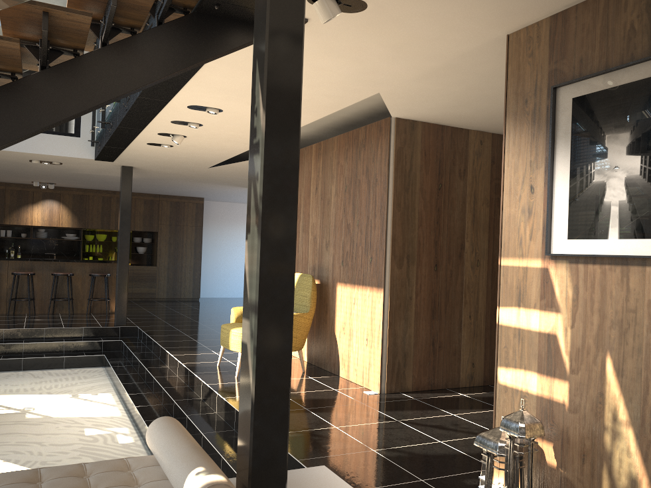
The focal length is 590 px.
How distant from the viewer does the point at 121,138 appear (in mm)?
7312

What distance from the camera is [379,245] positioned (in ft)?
19.0

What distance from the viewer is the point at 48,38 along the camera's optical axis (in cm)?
295

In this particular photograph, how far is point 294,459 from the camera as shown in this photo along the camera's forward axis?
12.5ft

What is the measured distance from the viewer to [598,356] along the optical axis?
2874 mm

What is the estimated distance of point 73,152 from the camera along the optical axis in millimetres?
9164

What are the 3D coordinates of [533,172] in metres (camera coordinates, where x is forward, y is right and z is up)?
(3.31, 1.17, 0.40)

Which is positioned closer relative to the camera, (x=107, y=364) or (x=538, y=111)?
(x=538, y=111)

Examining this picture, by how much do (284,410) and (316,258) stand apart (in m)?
4.58

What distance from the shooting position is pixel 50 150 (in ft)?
29.6

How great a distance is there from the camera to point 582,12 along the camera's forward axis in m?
3.05

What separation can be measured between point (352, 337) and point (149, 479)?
376cm

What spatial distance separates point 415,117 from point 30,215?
36.4 ft

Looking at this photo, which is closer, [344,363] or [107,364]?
[344,363]

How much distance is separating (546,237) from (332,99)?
262 cm

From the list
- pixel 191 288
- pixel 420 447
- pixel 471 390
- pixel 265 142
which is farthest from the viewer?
pixel 191 288

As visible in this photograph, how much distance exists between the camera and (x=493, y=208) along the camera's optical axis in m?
6.28

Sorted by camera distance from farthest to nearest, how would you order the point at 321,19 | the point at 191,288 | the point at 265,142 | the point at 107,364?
the point at 191,288 > the point at 107,364 > the point at 321,19 > the point at 265,142

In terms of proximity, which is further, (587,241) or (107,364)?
(107,364)

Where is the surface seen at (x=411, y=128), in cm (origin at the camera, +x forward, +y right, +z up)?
(582, 85, 114)

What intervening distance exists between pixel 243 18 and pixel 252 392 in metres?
2.15

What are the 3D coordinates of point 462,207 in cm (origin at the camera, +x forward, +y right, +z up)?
(610, 142, 38)

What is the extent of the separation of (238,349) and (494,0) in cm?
433
